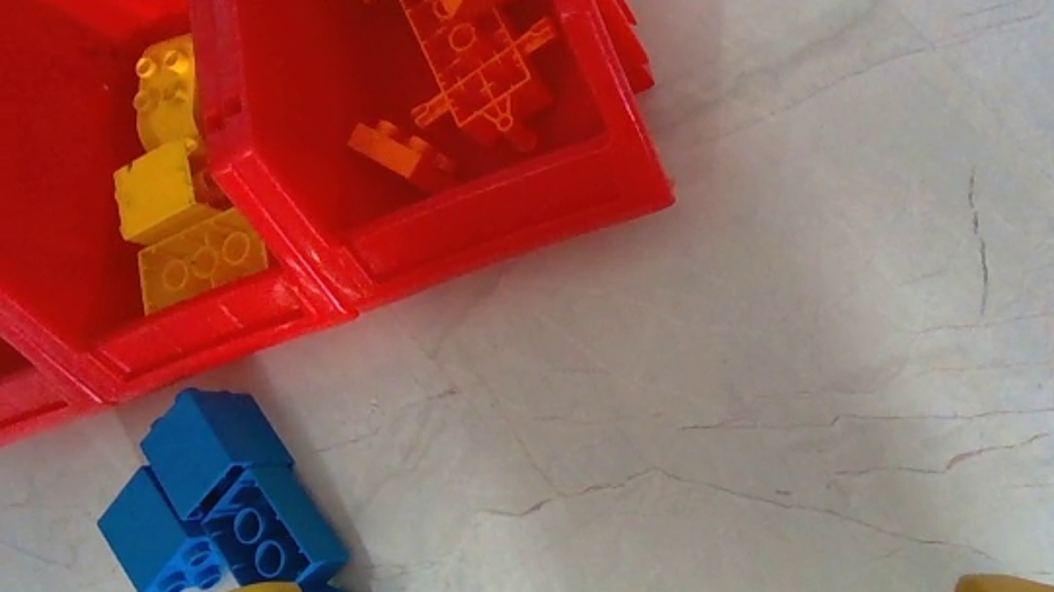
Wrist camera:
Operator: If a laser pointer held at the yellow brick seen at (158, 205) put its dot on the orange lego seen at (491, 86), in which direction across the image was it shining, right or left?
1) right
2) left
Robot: 1
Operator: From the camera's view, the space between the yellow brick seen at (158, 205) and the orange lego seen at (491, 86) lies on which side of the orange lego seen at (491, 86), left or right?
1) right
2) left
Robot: 2
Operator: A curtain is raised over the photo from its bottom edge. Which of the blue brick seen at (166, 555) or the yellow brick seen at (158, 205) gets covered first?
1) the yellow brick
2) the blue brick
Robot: 2
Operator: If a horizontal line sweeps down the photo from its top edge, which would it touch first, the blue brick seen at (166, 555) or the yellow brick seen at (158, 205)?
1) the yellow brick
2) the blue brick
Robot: 1
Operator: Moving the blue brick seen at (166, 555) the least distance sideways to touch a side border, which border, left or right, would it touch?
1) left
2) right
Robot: 1
